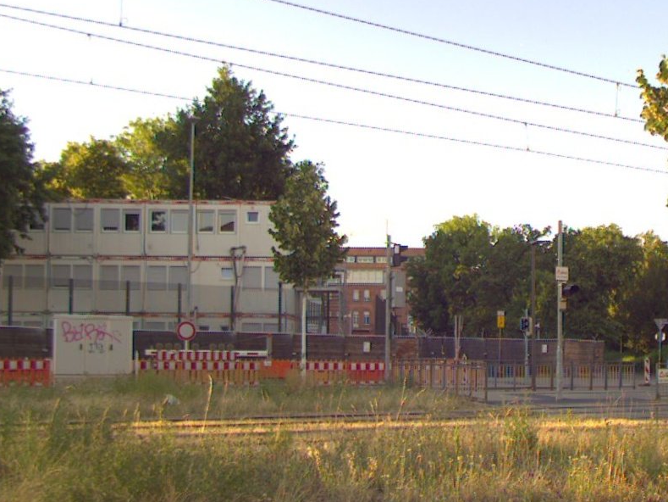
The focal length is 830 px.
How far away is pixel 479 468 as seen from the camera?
7.69 metres

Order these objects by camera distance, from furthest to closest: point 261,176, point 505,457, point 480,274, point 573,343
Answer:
point 480,274, point 261,176, point 573,343, point 505,457

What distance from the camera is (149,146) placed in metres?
69.3

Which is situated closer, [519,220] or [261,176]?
[261,176]

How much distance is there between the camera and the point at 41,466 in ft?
20.3

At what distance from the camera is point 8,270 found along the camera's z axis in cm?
4542

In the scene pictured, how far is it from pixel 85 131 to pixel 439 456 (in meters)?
64.9

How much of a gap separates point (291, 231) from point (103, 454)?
49.0 feet

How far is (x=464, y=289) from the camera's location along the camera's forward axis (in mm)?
77303

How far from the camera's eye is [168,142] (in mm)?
57137

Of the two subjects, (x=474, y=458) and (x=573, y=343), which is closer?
(x=474, y=458)

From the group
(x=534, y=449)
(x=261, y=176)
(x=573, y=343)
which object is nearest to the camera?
(x=534, y=449)

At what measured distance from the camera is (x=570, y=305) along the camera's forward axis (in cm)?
5000

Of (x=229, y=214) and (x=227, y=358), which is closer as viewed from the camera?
(x=227, y=358)

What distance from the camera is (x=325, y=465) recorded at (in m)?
7.88

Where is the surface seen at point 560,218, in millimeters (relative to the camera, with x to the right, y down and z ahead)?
(19217, -2727, 69452)

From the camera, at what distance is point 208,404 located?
17111 millimetres

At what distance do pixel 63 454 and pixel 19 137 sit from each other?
116 ft

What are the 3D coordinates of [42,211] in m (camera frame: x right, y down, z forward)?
(-13.49, -1.64, 41.73)

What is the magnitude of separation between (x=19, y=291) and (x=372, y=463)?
40636mm

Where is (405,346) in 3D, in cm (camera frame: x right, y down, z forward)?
(344, 436, 3955)

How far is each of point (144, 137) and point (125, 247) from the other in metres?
26.2

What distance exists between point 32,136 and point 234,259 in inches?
424
